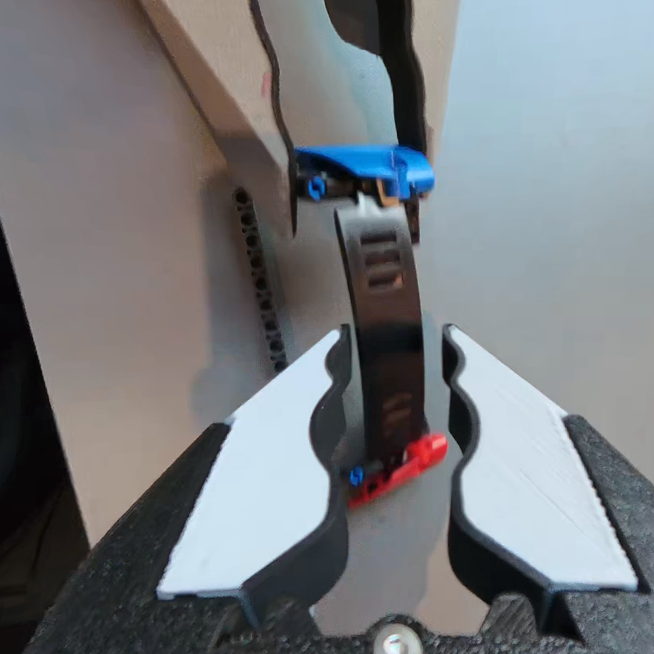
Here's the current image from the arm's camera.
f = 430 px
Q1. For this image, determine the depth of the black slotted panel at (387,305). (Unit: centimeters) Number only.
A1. 13.5

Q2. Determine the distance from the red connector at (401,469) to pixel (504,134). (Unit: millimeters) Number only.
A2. 147

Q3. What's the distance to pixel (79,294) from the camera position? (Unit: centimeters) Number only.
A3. 17.8

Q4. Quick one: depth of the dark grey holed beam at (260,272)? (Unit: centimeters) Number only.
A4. 17.5

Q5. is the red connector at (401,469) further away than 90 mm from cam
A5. yes

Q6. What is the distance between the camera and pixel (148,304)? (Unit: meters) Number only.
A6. 0.178

